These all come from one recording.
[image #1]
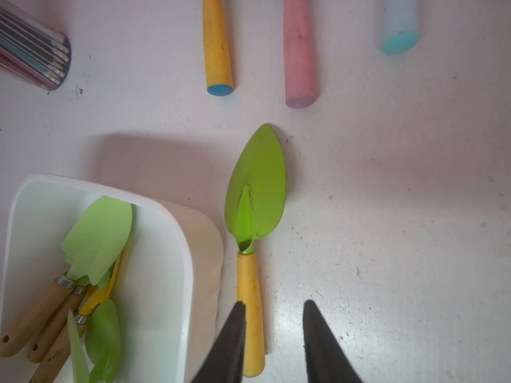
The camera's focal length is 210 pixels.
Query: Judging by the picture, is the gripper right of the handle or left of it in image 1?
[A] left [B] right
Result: B
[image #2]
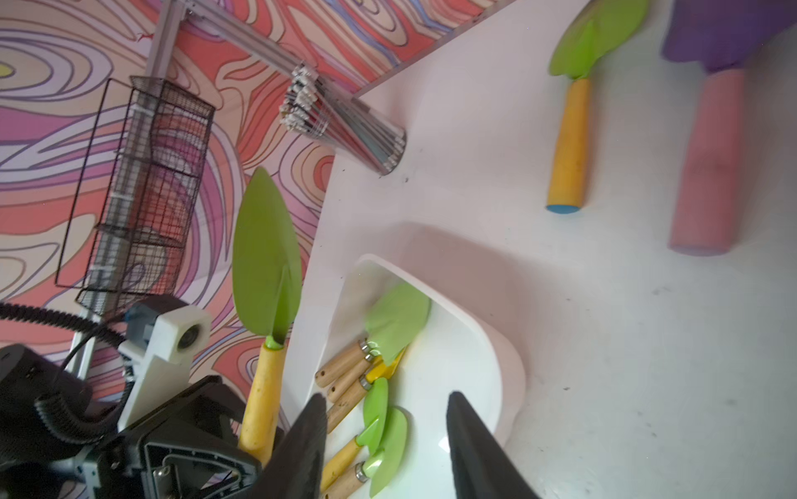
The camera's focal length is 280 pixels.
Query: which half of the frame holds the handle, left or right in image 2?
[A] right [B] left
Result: A
